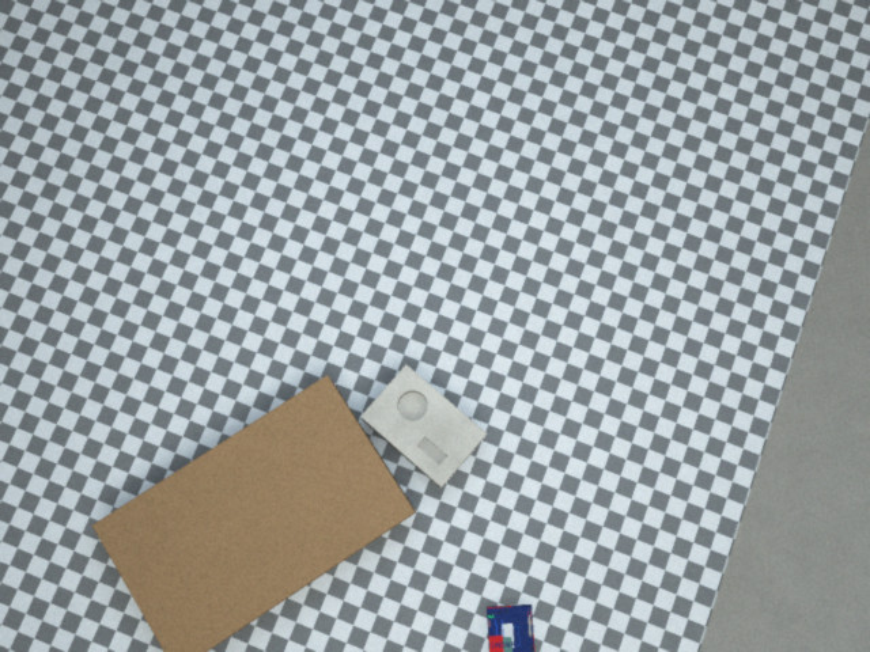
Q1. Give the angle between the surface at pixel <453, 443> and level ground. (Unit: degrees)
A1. approx. 0 degrees

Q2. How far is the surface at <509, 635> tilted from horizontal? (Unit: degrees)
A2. approx. 0 degrees

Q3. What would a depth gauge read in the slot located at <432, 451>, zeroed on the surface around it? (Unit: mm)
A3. approx. 7mm

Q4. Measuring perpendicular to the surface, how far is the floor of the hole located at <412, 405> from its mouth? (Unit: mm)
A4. approx. 12mm

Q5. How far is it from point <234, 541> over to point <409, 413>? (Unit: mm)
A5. approx. 189mm

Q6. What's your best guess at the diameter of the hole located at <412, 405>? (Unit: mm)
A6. approx. 27mm

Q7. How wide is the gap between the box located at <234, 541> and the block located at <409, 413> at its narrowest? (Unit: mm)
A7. approx. 4mm

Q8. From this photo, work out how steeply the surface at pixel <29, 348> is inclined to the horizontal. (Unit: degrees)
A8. approx. 0 degrees

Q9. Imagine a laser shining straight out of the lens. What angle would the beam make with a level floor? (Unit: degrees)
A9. approx. 79 degrees

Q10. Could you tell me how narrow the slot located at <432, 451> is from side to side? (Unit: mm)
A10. approx. 11mm

